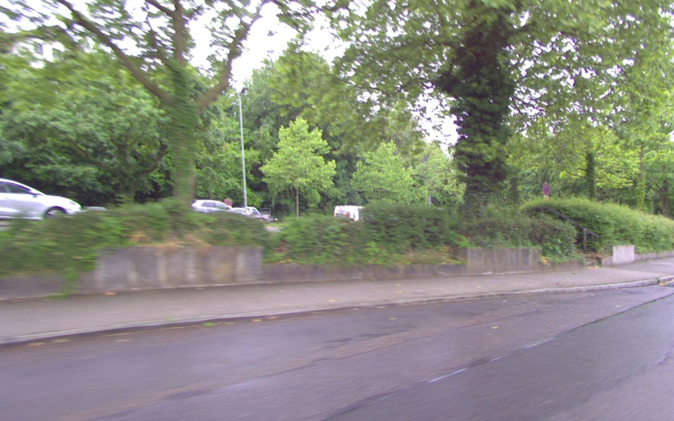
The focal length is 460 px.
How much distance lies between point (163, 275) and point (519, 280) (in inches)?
316

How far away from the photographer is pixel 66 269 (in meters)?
7.67

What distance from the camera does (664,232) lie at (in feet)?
71.8

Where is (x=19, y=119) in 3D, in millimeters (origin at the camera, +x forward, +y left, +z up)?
(25168, 16986, 4696)

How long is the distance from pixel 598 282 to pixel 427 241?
4.37m

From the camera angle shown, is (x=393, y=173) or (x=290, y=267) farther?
(x=393, y=173)

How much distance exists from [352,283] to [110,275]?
4.65 m

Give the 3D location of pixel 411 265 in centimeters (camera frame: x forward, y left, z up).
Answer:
(1108, -183, -129)

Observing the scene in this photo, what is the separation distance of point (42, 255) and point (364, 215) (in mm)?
7033

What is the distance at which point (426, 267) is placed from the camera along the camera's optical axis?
37.0ft

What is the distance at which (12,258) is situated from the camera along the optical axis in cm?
736

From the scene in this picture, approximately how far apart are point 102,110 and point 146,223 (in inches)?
872

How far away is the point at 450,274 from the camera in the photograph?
451 inches

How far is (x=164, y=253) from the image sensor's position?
334 inches

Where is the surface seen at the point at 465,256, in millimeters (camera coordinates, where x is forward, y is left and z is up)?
(11906, -3417, -1171)

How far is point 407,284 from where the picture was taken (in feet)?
32.6

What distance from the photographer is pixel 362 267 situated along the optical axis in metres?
10.6

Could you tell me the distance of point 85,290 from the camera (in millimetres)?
7832

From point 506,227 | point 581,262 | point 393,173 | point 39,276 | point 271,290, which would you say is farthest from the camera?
point 393,173

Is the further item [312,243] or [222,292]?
[312,243]

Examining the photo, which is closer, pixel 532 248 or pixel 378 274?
pixel 378 274

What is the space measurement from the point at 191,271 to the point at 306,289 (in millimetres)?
2204

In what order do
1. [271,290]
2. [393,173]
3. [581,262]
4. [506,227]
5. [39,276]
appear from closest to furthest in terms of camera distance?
[39,276] < [271,290] < [506,227] < [581,262] < [393,173]
